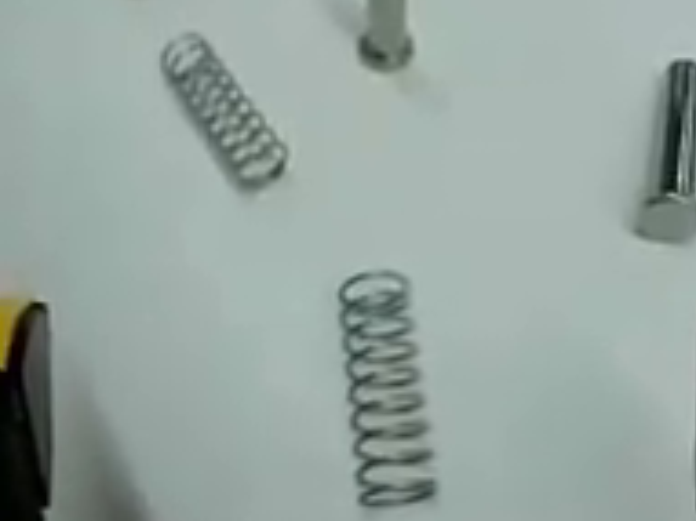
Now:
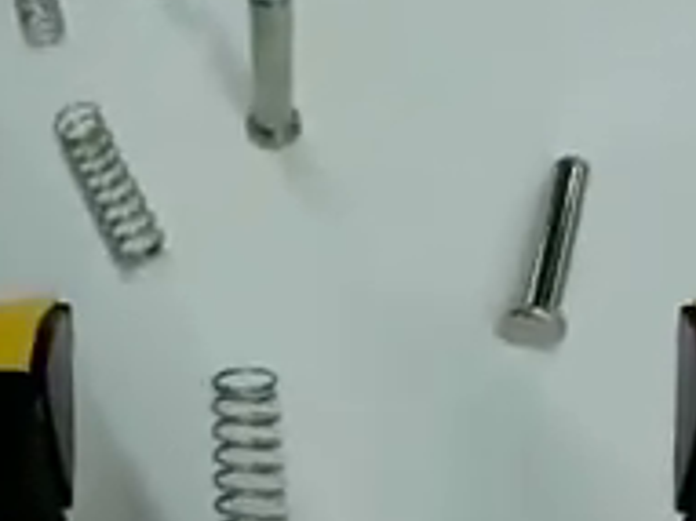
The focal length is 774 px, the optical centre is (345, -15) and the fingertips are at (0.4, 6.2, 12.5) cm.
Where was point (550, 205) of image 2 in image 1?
[668, 107]
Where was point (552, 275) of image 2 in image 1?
[680, 169]
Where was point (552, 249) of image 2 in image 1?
[676, 147]
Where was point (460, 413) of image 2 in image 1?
[594, 312]
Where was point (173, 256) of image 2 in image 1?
[296, 176]
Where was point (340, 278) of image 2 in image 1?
[466, 185]
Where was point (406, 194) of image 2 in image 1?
[523, 105]
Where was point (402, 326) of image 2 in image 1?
[532, 226]
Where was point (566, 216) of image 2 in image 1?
[686, 115]
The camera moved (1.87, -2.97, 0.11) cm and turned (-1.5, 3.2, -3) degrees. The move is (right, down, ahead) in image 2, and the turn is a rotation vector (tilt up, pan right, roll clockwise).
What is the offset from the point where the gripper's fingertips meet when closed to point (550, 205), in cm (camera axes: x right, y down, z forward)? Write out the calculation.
In image 1: (668, 107)
Lens distortion: large, but it mostly cancels out here
Corrected for the turn = (668, 107) rotated by (1.5, -3.2, 3) degrees = (611, 99)
Parallax in y = 99 - 205 = -106 px
Pixels from centre = 99 - (-15) = 114 px
Depth = (focal length · move down - pixels from centre · move ahead) / parallax = (774 · (-2.97) - 114 · 0.11) / (-106) = (-2298.78 - 12.54) / (-106) = -2311.32 / (-106) = 21.8 cm
Right of the camera ≈ 6.1 cm
Down from the camera ≈ 6.6 cm
From the fingertips = (right, down, depth) - fingertips = (6.1, 6.6, 21.8) - (0.4, 6.2, 12.5) = (5.7, 0.4, 9.3) cm
Would closing now pinch that exact spot? no
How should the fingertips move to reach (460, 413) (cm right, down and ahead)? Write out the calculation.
In image 1: (594, 312)
Lens distortion: too large to triangulate
Depth ≈ 16.5 cm
Right of the camera ≈ 2.8 cm
Down from the camera ≈ 10.3 cm
From the fingertips = (right, down, depth) - fingertips = (2.8, 10.3, 16.5) - (0.4, 6.2, 12.5) = (2.4, 4.1, 4.0) cm
Would closing now pinch that exact spot? no
